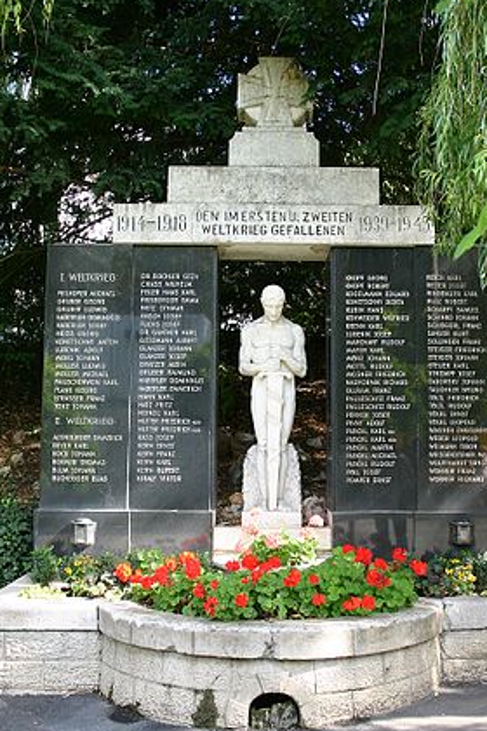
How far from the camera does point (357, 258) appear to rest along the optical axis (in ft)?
25.7

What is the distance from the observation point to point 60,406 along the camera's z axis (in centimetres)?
764

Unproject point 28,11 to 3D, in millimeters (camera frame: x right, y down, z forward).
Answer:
(-1905, -3142, 7713)

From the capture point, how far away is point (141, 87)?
28.0 feet

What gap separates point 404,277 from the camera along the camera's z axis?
7.80 meters

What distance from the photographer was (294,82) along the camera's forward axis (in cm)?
837

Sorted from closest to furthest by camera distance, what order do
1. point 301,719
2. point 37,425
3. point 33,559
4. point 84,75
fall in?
point 301,719 < point 33,559 < point 84,75 < point 37,425

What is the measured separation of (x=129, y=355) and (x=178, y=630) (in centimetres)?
284

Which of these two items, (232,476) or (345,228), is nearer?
(345,228)

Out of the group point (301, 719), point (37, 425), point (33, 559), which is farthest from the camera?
point (37, 425)

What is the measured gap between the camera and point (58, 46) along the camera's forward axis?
26.9ft

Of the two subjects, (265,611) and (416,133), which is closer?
(265,611)

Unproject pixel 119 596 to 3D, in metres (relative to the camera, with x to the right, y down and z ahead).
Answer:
(-0.95, 1.75, 6.63)

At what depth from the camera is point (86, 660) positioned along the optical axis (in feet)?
20.7

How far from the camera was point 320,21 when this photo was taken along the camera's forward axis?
810cm

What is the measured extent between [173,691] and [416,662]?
167 cm

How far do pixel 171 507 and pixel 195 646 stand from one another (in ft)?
6.95

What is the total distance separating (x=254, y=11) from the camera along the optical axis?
8440 mm

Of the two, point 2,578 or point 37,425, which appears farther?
point 37,425

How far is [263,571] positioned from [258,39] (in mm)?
6132

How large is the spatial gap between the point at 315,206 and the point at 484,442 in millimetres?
2595

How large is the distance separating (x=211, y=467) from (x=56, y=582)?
5.25 ft

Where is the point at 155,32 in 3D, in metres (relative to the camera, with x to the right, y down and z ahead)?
(-0.94, -3.57, 9.29)
